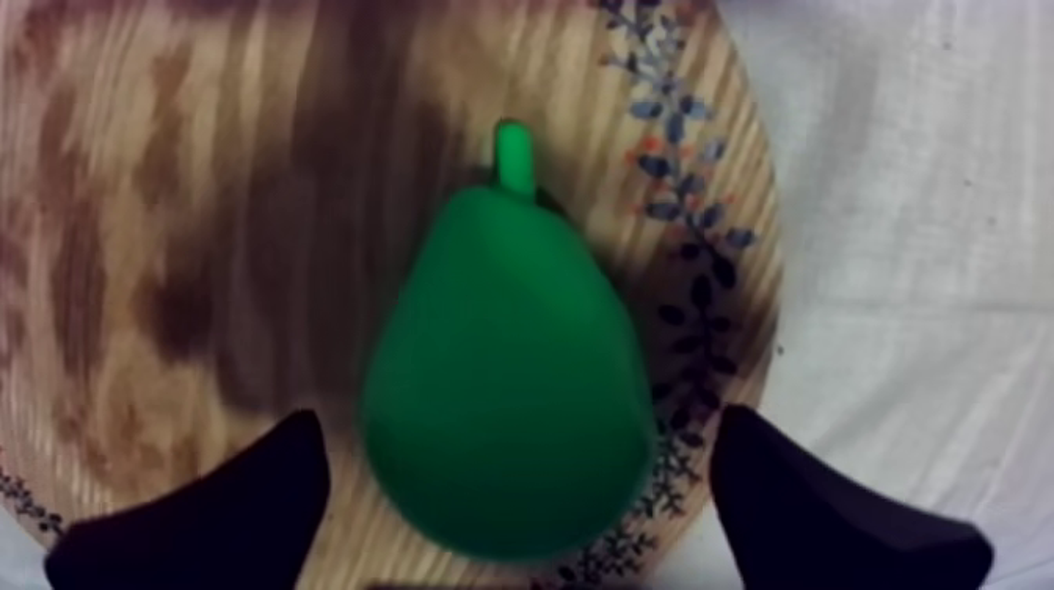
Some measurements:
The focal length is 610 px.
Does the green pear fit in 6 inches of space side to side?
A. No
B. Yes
B. Yes
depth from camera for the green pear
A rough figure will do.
4 inches
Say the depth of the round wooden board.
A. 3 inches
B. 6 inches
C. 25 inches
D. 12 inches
B. 6 inches
